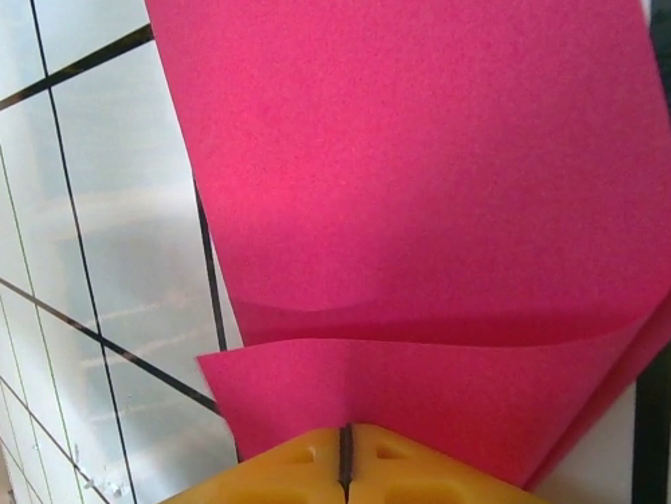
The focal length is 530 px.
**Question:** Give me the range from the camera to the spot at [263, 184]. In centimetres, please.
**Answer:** 10.5

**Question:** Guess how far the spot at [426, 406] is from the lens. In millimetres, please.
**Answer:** 82

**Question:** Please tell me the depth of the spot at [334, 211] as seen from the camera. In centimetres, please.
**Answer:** 9.2

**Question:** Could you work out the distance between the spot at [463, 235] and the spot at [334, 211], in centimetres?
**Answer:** 2.6

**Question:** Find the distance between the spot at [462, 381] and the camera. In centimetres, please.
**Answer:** 7.7

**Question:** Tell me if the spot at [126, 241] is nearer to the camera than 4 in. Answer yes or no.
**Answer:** no

